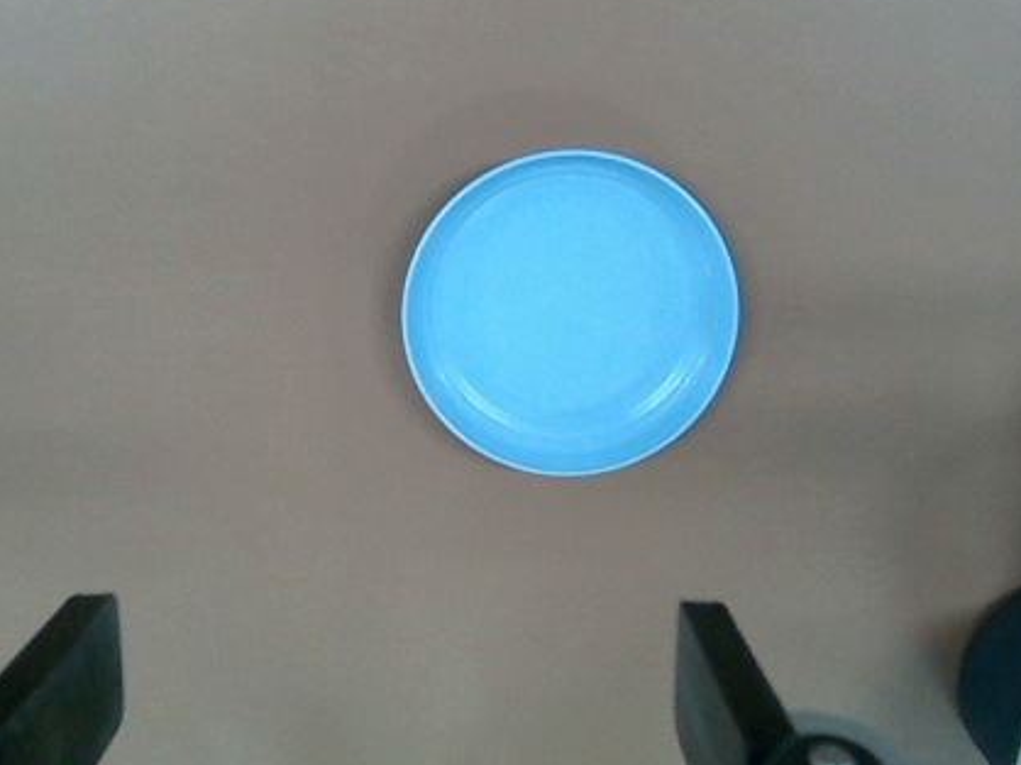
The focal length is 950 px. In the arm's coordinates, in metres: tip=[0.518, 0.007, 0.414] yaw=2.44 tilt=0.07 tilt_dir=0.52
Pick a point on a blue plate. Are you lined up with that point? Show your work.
Blue plate: pixel (570, 314)
Spot straight below the gripper: (462, 251)
Offset right in the picture ≈ 0.065 m
Offset up in the picture ≈ -0.040 m
Picture right, in the arm's axes = (cos(yaw), sin(yaw)) = (cos(2.44), sin(2.44)) = (-0.764, 0.645)
Picture up, in the arm's axes = (-sin(yaw), cos(yaw)) = (-0.645, -0.764)
Move = offset right × picture right + offset up × picture up = 0.065 × (-0.764, 0.645) + (-0.040) × (-0.645, -0.764) = (-0.024, 0.072) m
New position = tip + move = (0.518, 0.007) + (-0.024, 0.072) = (0.494, 0.079) m
Distance to move = √((-0.024)² + 0.072²) = 0.076 m
Lined up (within 0.02 m)? 0.076 ≥ 0.02, so no
